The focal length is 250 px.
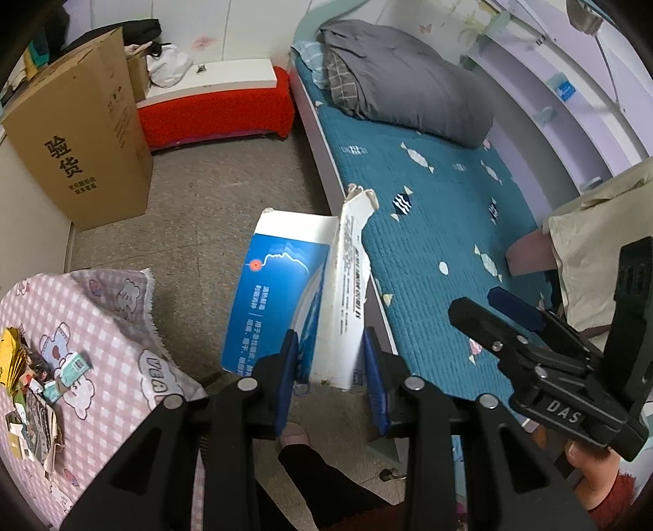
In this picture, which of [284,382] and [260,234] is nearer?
[284,382]

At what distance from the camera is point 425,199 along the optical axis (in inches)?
32.17

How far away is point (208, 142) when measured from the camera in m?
1.147

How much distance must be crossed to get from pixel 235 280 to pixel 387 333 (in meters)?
0.637

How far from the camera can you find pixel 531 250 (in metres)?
0.666

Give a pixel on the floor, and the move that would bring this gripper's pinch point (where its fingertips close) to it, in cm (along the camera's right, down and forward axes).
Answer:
[229,196], offset (-46.9, -39.4, 95.2)

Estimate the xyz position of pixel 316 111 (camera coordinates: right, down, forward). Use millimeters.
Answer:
(-50, -654, 866)

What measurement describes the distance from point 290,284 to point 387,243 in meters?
0.598

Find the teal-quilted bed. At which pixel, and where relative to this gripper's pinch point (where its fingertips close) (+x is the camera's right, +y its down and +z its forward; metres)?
(441, 229), offset (0.385, -0.183, 0.658)

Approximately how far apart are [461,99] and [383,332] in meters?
1.041

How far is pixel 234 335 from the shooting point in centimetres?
13.4

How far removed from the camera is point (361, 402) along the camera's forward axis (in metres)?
0.935

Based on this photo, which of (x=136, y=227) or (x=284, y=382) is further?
(x=136, y=227)

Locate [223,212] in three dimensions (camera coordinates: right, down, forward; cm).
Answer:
(-47.6, -27.6, 105.0)

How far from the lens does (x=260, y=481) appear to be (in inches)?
28.32

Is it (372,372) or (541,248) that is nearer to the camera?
(372,372)

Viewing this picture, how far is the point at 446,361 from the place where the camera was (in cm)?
62.1

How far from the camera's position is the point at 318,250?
15.1 cm

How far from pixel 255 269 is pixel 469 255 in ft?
2.762

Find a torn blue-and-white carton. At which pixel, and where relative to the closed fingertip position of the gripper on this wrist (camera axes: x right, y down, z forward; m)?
(294,294), offset (-0.019, -0.022, 0.009)
